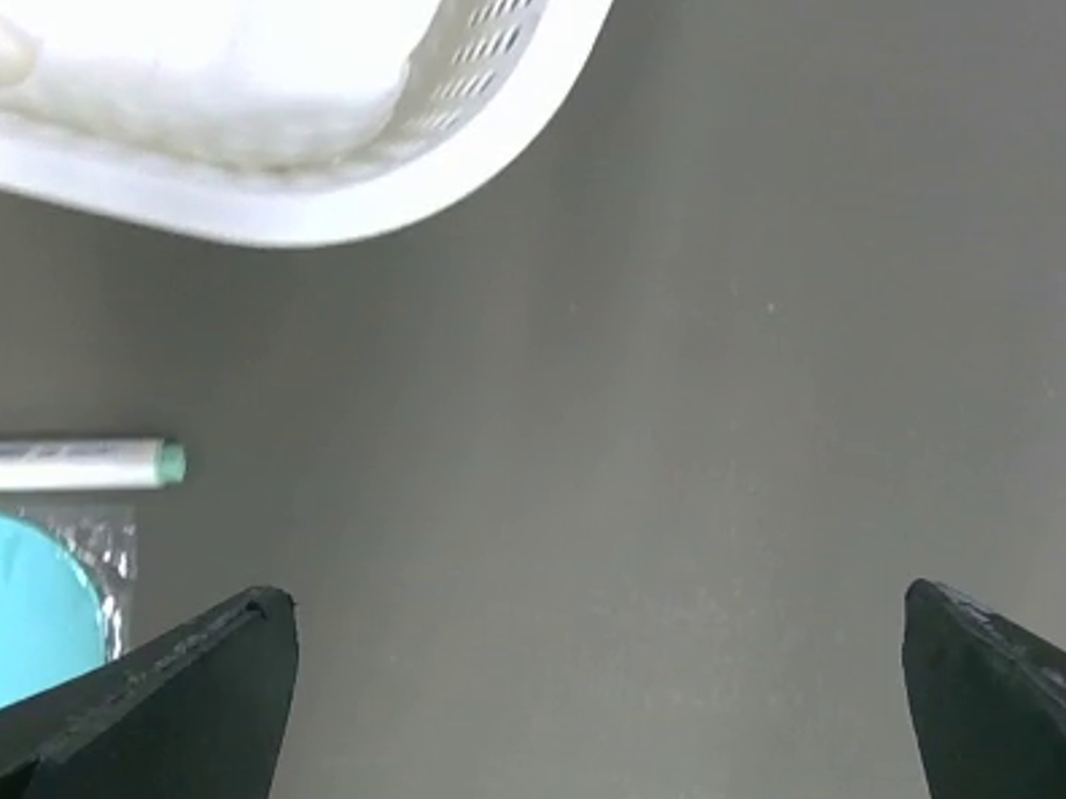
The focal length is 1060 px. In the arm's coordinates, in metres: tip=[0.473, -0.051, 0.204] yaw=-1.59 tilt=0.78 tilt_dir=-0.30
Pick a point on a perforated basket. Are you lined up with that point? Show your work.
Perforated basket: pixel (515, 28)
Where the gripper would land if lowered vertically: (447, 466)
Offset right in the image ≈ 0.009 m
Offset up in the image ≈ 0.108 m
Image right, in the arm's axes = (cos(yaw), sin(yaw)) = (cos(-1.59), sin(-1.59)) = (-0.019, -1.000)
Image up, in the arm's axes = (-sin(yaw), cos(yaw)) = (1.000, -0.019)
Move = offset right × image right + offset up × image up = 0.009 × (-0.019, -1.000) + 0.108 × (1.000, -0.019) = (0.108, -0.011) m
New position = tip + move = (0.473, -0.051) + (0.108, -0.011) = (0.581, -0.062) m
Length of the move = √(0.108² + (-0.011)²) = 0.109 m
Lined up (within 0.02 m)? 0.109 ≥ 0.02, so no
